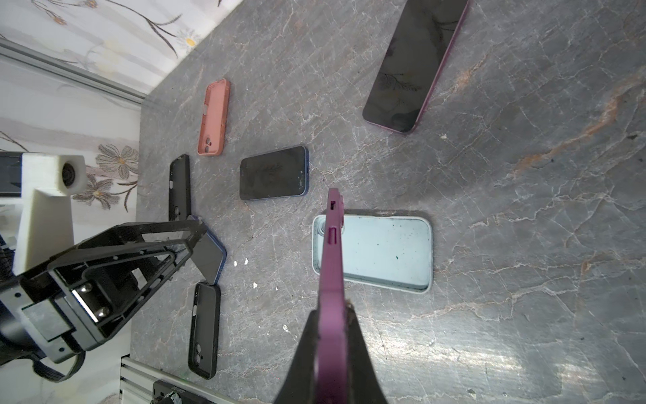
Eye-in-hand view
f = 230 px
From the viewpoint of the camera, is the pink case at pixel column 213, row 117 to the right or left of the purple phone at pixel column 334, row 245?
left
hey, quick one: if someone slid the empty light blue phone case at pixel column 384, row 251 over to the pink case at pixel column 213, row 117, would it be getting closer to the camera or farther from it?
farther
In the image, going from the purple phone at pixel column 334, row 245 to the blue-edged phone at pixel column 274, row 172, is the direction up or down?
up
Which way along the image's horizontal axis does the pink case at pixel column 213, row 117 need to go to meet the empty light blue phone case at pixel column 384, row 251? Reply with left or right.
right
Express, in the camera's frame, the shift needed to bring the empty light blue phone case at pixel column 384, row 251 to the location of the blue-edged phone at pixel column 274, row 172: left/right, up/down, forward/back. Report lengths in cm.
15.2cm to the left, 9.4cm up, 9.7cm forward
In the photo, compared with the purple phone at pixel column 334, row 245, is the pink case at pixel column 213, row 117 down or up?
up
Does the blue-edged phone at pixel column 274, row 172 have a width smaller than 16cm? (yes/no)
yes
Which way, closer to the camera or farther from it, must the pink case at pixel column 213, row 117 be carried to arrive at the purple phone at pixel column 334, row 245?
closer
